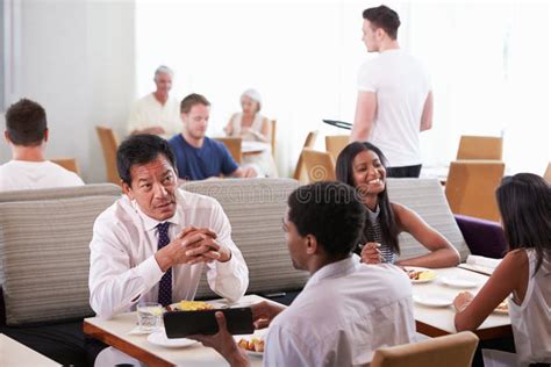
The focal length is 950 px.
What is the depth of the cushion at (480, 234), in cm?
486.3
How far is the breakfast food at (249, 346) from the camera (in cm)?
278.5
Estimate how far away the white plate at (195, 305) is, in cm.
332.0
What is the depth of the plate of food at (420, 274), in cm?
387.1
